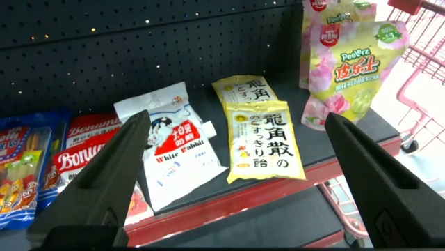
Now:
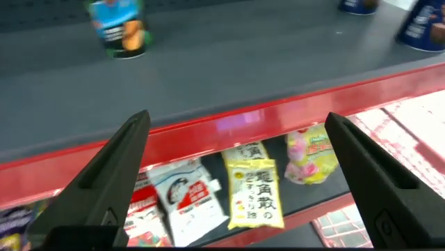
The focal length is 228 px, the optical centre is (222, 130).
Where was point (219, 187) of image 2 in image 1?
[214, 132]
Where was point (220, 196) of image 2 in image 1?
[214, 144]
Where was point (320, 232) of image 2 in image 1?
[338, 208]
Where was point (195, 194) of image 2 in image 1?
[182, 136]
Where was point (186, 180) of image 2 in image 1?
[169, 121]
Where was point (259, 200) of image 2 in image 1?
[270, 145]
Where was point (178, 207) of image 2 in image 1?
[156, 152]
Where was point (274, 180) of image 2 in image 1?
[288, 124]
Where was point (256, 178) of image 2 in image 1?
[265, 121]
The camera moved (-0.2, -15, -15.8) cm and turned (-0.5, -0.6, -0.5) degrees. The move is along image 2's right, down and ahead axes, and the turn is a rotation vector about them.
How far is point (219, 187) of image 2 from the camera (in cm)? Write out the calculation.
Match in image 1: (214, 132)
Lens distortion: small
Corrected for the turn = (214, 132) rotated by (0.5, 0.6, 0.5) degrees = (216, 130)
Shift in y = 130 - 187 = -57 px
Pixels from centre = 130 - 130 = 0 px
Depth = (focal length * move down - pixels from centre * move ahead) / shift = (228 * (-15) - 0 * (-15.8)) / (-57) = (-3420 - 0) / (-57) = -3420 / (-57) = 60.0 cm
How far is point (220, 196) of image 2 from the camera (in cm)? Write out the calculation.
Match in image 1: (214, 144)
Lens distortion: small
Corrected for the turn = (214, 144) rotated by (0.5, 0.6, 0.5) degrees = (216, 142)
Shift in y = 142 - 196 = -54 px
Pixels from centre = 142 - 130 = 12 px
Depth = (focal length * move down - pixels from centre * move ahead) / shift = (228 * (-15) - 12 * (-15.8)) / (-54) = (-3420 - (-189.6)) / (-54) = -3230.4 / (-54) = 59.8 cm
